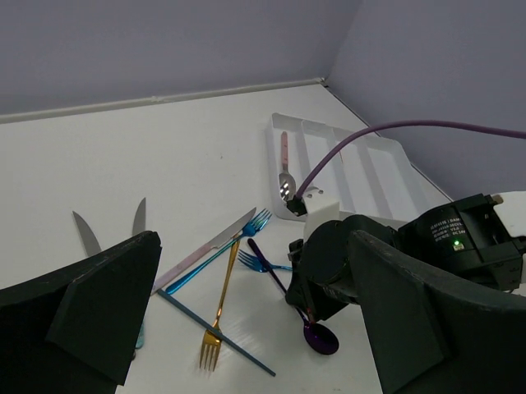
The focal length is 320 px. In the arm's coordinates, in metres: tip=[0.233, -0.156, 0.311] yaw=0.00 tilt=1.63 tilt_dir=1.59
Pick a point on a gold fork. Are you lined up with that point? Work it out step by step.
Gold fork: pixel (210, 346)
Where the gripper would land if lowered straight down: (191, 389)
Gap right in the picture ≈ 0.016 m
Gap up in the picture ≈ 0.048 m
Picture right, in the arm's axes = (cos(yaw), sin(yaw)) = (cos(0.00), sin(0.00)) = (1.000, 0.000)
Picture up, in the arm's axes = (-sin(yaw), cos(yaw)) = (0.000, 1.000)
Move = gap right × picture right + gap up × picture up = 0.016 × (1.000, 0.000) + 0.048 × (0.000, 1.000) = (0.016, 0.048) m
New position = tip + move = (0.233, -0.156) + (0.016, 0.048) = (0.249, -0.108) m
Length of the move = √(0.016² + 0.048²) = 0.051 m
Lined up (within 0.02 m)? 0.051 ≥ 0.02, so no
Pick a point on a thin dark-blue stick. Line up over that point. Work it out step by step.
Thin dark-blue stick: pixel (161, 291)
Where the gripper would land if lowered straight down: (191, 389)
Gap right in the picture ≈ -0.057 m
Gap up in the picture ≈ 0.111 m
Picture right, in the arm's axes = (cos(yaw), sin(yaw)) = (cos(0.00), sin(0.00)) = (1.000, 0.000)
Picture up, in the arm's axes = (-sin(yaw), cos(yaw)) = (0.000, 1.000)
Move = gap right × picture right + gap up × picture up = -0.057 × (1.000, 0.000) + 0.111 × (0.000, 1.000) = (-0.057, 0.111) m
New position = tip + move = (0.233, -0.156) + (-0.057, 0.111) = (0.176, -0.045) m
Length of the move = √((-0.057)² + 0.111²) = 0.125 m
Lined up to begin with (within 0.02 m)? 0.125 ≥ 0.02, so no
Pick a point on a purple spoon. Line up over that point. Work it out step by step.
Purple spoon: pixel (320, 338)
Where the gripper would land if lowered straight down: (191, 389)
Gap right in the picture ≈ 0.163 m
Gap up in the picture ≈ 0.069 m
Picture right, in the arm's axes = (cos(yaw), sin(yaw)) = (cos(0.00), sin(0.00)) = (1.000, 0.000)
Picture up, in the arm's axes = (-sin(yaw), cos(yaw)) = (0.000, 1.000)
Move = gap right × picture right + gap up × picture up = 0.163 × (1.000, 0.000) + 0.069 × (0.000, 1.000) = (0.163, 0.069) m
New position = tip + move = (0.233, -0.156) + (0.163, 0.069) = (0.396, -0.087) m
Length of the move = √(0.163² + 0.069²) = 0.177 m
Lined up to begin with (within 0.02 m)? 0.177 ≥ 0.02, so no
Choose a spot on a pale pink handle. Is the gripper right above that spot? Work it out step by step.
Pale pink handle: pixel (185, 264)
Where the gripper would land if lowered straight down: (191, 389)
Gap right in the picture ≈ -0.033 m
Gap up in the picture ≈ 0.156 m
Picture right, in the arm's axes = (cos(yaw), sin(yaw)) = (cos(0.00), sin(0.00)) = (1.000, 0.000)
Picture up, in the arm's axes = (-sin(yaw), cos(yaw)) = (0.000, 1.000)
Move = gap right × picture right + gap up × picture up = -0.033 × (1.000, 0.000) + 0.156 × (0.000, 1.000) = (-0.033, 0.156) m
New position = tip + move = (0.233, -0.156) + (-0.033, 0.156) = (0.200, 0.000) m
Length of the move = √((-0.033)² + 0.156²) = 0.159 m
Lined up (within 0.02 m)? 0.159 ≥ 0.02, so no
